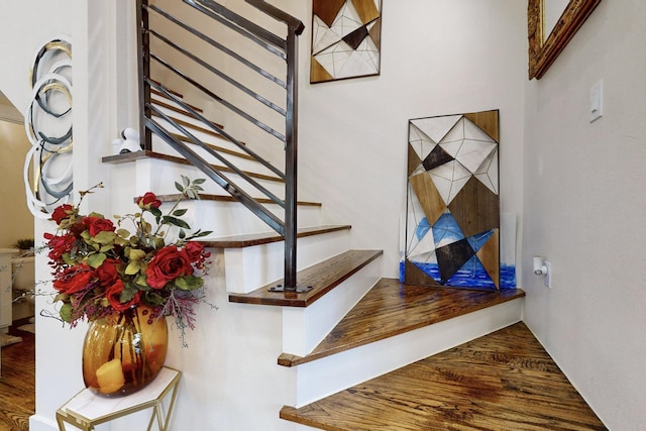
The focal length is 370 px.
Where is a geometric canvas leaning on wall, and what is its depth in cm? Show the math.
Pixel: (453, 203)
Endpoints: (451, 286), (455, 116)
Apparent span = √((455 − 451)² + (286 − 116)²) = 170 px
Actual span ≈ 87.5 cm
Depth = focal length × actual span / apparent span = 370 × 87.5 / 170 = 190.4 cm
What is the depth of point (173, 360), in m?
1.29
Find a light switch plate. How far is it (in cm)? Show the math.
Pixel: (597, 101)
Endpoints: (595, 120), (600, 80)
Apparent span = √((600 − 595)² + (120 − 80)²) = 40 px
Actual span ≈ 12.0 cm
Depth = focal length × actual span / apparent span = 370 × 12.0 / 40 = 111.0 cm
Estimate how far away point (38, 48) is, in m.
1.52
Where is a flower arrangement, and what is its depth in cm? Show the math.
Pixel: (127, 260)
Endpoints: (50, 264), (208, 256)
Apparent span = √((208 − 50)² + (264 − 256)²) = 158 px
Actual span ≈ 46.3 cm
Depth = focal length × actual span / apparent span = 370 × 46.3 / 158 = 108.4 cm
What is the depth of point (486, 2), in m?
1.95
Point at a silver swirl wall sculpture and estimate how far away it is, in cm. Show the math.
Pixel: (49, 129)
Endpoints: (45, 218), (54, 38)
Apparent span = √((54 − 45)² + (218 − 38)²) = 180 px
Actual span ≈ 72.5 cm
Depth = focal length × actual span / apparent span = 370 × 72.5 / 180 = 149.0 cm
